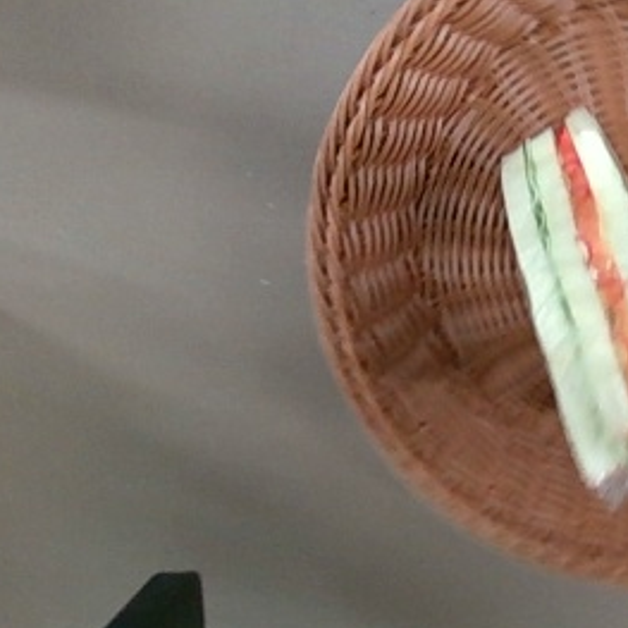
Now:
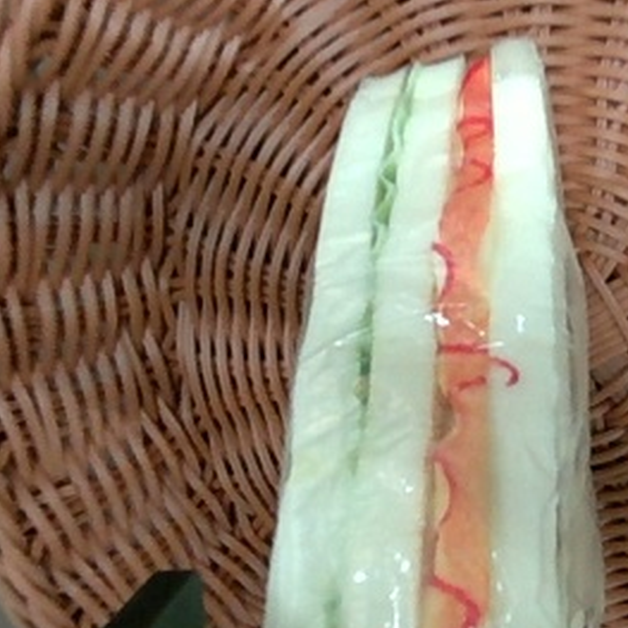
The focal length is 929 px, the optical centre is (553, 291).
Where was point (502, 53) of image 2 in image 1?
[572, 121]
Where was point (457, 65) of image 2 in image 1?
[549, 134]
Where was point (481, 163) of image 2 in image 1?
[583, 186]
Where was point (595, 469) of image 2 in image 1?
out of view
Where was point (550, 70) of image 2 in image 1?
[597, 111]
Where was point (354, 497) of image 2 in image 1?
[585, 365]
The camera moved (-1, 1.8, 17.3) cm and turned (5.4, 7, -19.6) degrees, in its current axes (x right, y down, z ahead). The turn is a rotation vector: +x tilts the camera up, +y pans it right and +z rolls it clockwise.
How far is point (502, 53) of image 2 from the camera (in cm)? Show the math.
In image 1: (572, 121)
Lens distortion: small
Without the rotation = (572, 121) rotated by (-5.4, -7, 19.6) degrees = (502, 205)
Shift in y = 205 - 53 = 152 px
Pixels from centre = 205 - 291 = -86 px
Depth = (focal length × move down - pixels from centre × move ahead) / shift = (929 × 1.8 - (-86) × 17.3) / 152 = (1672.2 - (-1487.8)) / 152 = 3160 / 152 = 20.8 cm
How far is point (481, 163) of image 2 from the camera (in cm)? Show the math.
In image 1: (583, 186)
Lens distortion: small
Without the rotation = (583, 186) rotated by (-5.4, -7, 19.6) degrees = (490, 269)
Shift in y = 269 - 163 = 106 px
Pixels from centre = 269 - 291 = -22 px
Depth = (focal length × move down - pixels from centre × move ahead) / shift = (929 × 1.8 - (-22) × 17.3) / 106 = (1672.2 - (-380.6)) / 106 = 2052.8 / 106 = 19.4 cm
